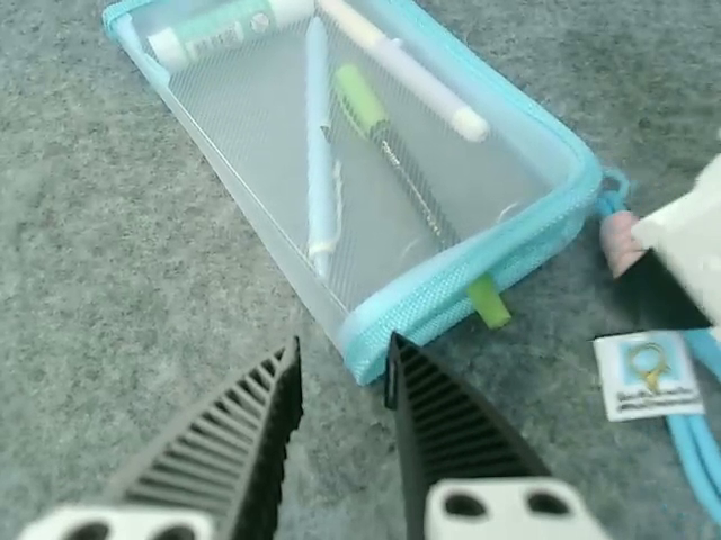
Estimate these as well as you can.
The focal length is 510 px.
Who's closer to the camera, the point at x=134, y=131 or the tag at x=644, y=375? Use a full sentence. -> Looking at the point at x=134, y=131 and the tag at x=644, y=375, the camera sits closer to the tag at x=644, y=375.
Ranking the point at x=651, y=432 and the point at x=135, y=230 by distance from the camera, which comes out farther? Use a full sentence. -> Of the point at x=651, y=432 and the point at x=135, y=230, the more distant from the viewpoint is the point at x=135, y=230.
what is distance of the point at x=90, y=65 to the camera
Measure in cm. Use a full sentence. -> The distance from the camera to the point at x=90, y=65 is 22.8 centimetres.
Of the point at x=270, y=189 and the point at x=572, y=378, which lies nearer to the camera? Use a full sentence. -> Comparing the point at x=270, y=189 and the point at x=572, y=378, the smaller distance from the camera belongs to the point at x=572, y=378.
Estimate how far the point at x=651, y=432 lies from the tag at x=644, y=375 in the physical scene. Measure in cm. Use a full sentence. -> In the real scene, the tag at x=644, y=375 and the point at x=651, y=432 are separated by 1.8 centimetres, point to point.
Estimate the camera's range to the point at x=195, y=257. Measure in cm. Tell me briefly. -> The point at x=195, y=257 sits 19.2 centimetres from the camera.
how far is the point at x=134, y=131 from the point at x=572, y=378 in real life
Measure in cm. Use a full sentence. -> The 3D distance between the point at x=572, y=378 and the point at x=134, y=131 comes to 19.5 centimetres.
